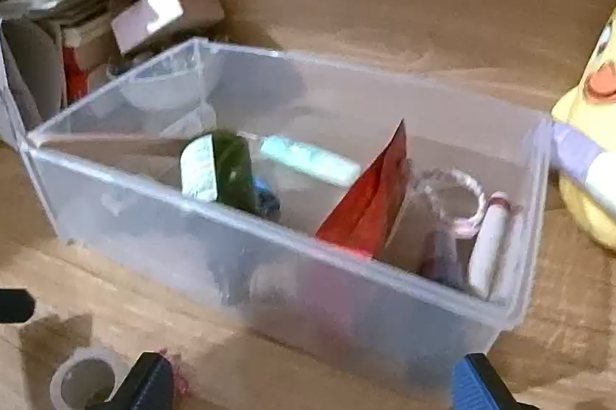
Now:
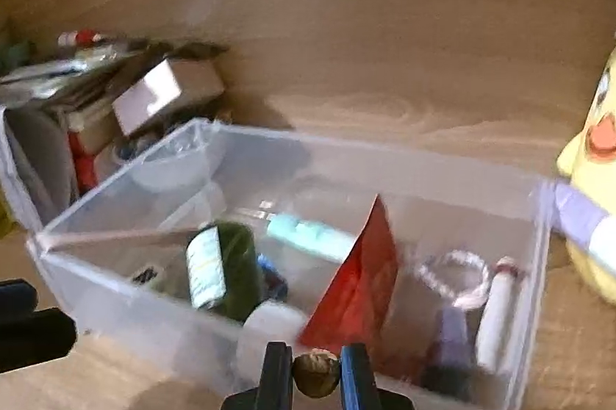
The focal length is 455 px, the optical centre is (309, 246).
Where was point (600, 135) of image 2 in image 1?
[600, 80]
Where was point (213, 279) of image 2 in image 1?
[206, 184]
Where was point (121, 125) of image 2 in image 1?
[118, 43]
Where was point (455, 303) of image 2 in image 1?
[449, 228]
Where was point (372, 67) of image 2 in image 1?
[376, 3]
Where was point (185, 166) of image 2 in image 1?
[180, 85]
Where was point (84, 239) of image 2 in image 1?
[76, 138]
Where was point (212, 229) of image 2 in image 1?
[207, 137]
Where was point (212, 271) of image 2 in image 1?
[205, 176]
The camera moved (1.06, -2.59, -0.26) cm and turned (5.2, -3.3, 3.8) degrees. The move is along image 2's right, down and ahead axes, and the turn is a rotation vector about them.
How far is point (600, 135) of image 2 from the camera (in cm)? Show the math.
Same point in image 1: (600, 80)
Lens distortion: too large to triangulate
Estimated depth ≈ 21.3 cm
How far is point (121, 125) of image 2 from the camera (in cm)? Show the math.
Same point in image 1: (118, 43)
Lens distortion: too large to triangulate
Estimated depth ≈ 36.4 cm
